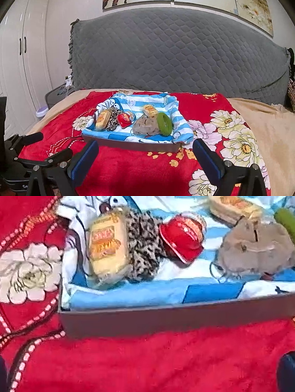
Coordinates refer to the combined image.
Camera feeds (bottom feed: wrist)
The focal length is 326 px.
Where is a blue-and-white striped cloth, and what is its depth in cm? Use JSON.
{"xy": [192, 285], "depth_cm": 27.2}
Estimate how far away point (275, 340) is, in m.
0.27
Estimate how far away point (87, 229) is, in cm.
34.9
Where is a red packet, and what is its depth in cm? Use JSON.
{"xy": [184, 236], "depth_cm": 33.8}
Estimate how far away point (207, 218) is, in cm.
42.7
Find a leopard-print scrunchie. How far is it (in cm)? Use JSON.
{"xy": [143, 244], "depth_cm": 35.3}
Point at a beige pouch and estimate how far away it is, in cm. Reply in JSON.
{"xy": [258, 246], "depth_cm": 32.4}
